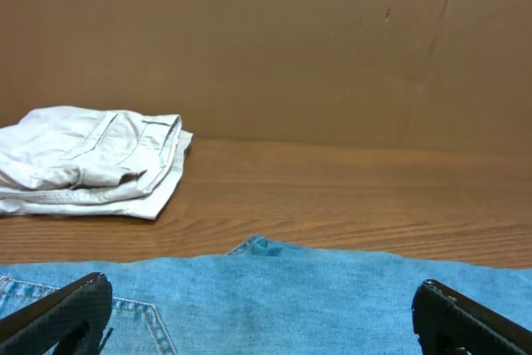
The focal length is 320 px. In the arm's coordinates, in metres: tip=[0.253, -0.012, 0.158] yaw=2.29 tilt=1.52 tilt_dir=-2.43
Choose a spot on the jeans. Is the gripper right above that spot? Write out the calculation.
Jeans: at (278, 297)
Where the gripper would land: below the picture
Offset right in the picture ~ 0.031 m
Offset up in the picture ~ 0.142 m
Picture right, in the arm's axes = (cos(yaw), sin(yaw)) = (cos(2.29), sin(2.29)) = (-0.659, 0.752)
Picture up, in the arm's axes = (-sin(yaw), cos(yaw)) = (-0.752, -0.659)
Move = offset right * picture right + offset up * picture up = 0.031 * (-0.659, 0.752) + 0.142 * (-0.752, -0.659) = (-0.127, -0.070) m
Goal = tip + move = (0.253, -0.012) + (-0.127, -0.070) = (0.126, -0.082) m
Distance to move = sqrt((-0.127)**2 + (-0.070)**2) = 0.145 m
Lined up (within 0.02 m)? 0.145 >= 0.02, so no
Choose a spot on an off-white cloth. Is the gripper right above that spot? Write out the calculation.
Off-white cloth: at (79, 162)
Where the gripper would land: below the picture
Offset right in the picture ~ -0.226 m
Offset up in the picture ~ 0.302 m
Picture right, in the arm's axes = (cos(yaw), sin(yaw)) = (cos(2.29), sin(2.29)) = (-0.659, 0.752)
Picture up, in the arm's axes = (-sin(yaw), cos(yaw)) = (-0.752, -0.659)
Move = offset right * picture right + offset up * picture up = -0.226 * (-0.659, 0.752) + 0.302 * (-0.752, -0.659) = (-0.078, -0.369) m
Goal = tip + move = (0.253, -0.012) + (-0.078, -0.369) = (0.175, -0.381) m
Distance to move = sqrt((-0.078)**2 + (-0.369)**2) = 0.377 m
Lined up (within 0.02 m)? 0.377 >= 0.02, so no
